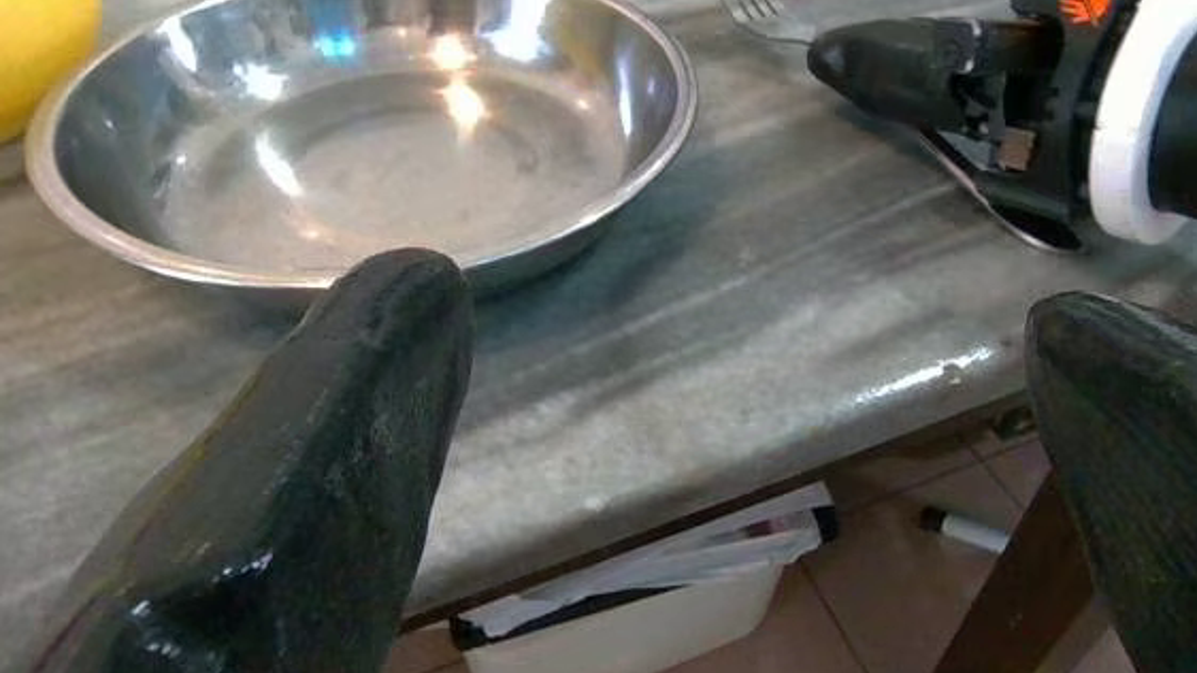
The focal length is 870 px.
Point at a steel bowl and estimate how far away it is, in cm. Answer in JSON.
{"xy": [363, 116], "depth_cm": 26.7}
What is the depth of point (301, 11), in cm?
27.3
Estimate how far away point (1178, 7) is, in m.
0.192
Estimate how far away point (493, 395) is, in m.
0.195
